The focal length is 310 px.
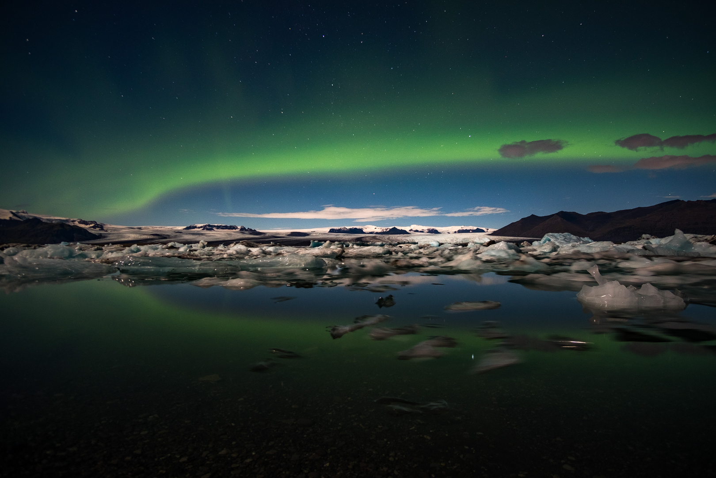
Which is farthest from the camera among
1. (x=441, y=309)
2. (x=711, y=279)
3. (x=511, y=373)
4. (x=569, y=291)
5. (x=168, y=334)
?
(x=711, y=279)

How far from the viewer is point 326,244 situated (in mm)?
23078

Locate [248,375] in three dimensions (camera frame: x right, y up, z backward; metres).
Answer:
(-0.77, -0.95, -2.20)

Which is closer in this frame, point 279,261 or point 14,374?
point 14,374

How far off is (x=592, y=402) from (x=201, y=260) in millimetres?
13695

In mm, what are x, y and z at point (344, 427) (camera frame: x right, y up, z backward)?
(-67, -910, -1521)

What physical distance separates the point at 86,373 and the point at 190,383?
0.84 metres

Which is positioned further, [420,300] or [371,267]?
[371,267]

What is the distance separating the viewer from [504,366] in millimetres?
2340

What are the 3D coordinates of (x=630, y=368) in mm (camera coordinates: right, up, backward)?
(1962, -932, -2268)

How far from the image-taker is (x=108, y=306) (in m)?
4.75

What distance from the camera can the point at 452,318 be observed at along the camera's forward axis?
3949mm

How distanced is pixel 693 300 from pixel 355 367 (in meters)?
5.73

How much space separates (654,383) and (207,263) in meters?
10.9

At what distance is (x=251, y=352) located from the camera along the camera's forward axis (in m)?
2.70

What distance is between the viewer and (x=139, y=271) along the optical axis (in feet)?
31.9

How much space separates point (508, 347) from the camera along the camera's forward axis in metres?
2.79

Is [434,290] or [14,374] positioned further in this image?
[434,290]

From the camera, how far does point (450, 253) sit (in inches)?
720

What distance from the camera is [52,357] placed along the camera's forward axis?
8.39 ft

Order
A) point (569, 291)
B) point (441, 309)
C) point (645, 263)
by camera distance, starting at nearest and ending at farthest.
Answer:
point (441, 309) < point (569, 291) < point (645, 263)

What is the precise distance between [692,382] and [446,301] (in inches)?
126

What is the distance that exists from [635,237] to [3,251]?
105037 millimetres
